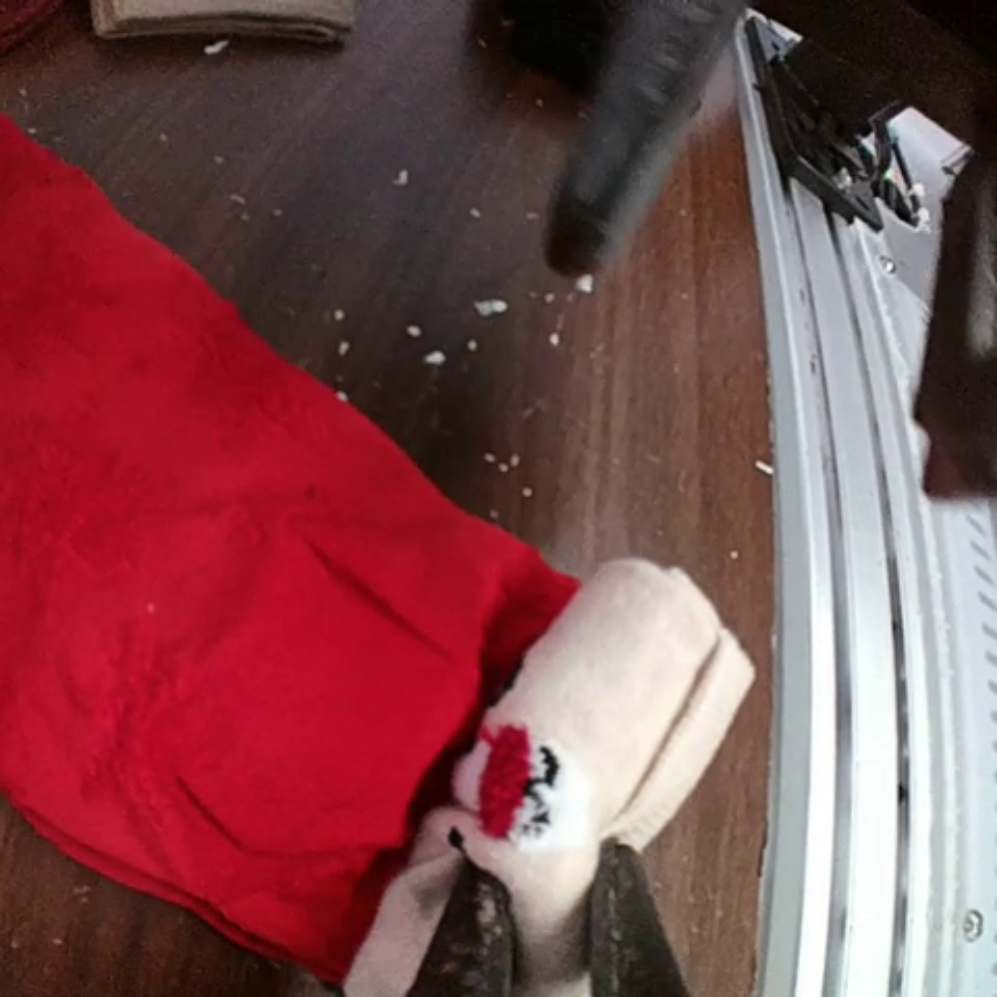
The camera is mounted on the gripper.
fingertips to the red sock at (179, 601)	64 mm
